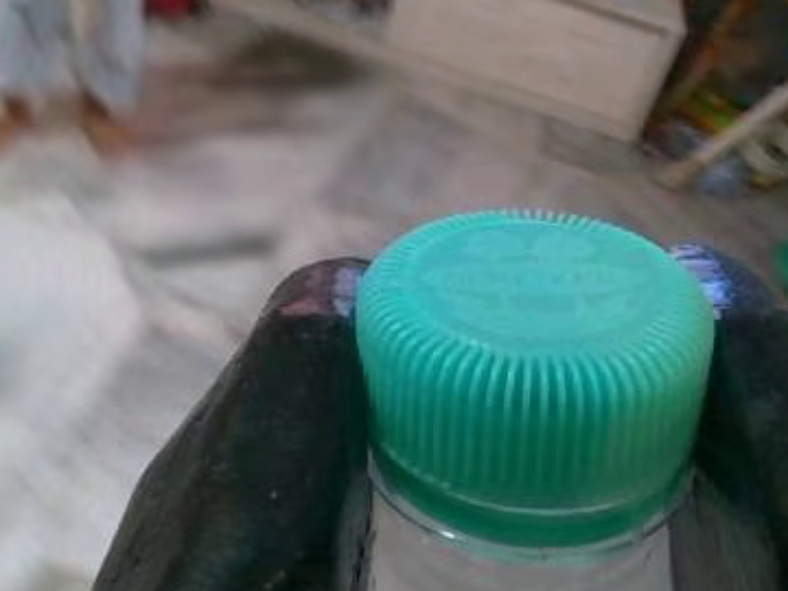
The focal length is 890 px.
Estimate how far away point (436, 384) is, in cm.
6.6
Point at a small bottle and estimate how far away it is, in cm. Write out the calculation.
Pixel: (537, 342)
Edge pixels: (377, 484), (682, 487)
Span in the image = sqrt((682 - 377)^2 + (487 - 484)^2) = 305 px
Real span ≈ 2.5 cm
Depth = focal length * real span / span in the image = 890 * 2.5 / 305 = 7.3 cm
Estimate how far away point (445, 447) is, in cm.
6.7
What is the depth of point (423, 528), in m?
0.07
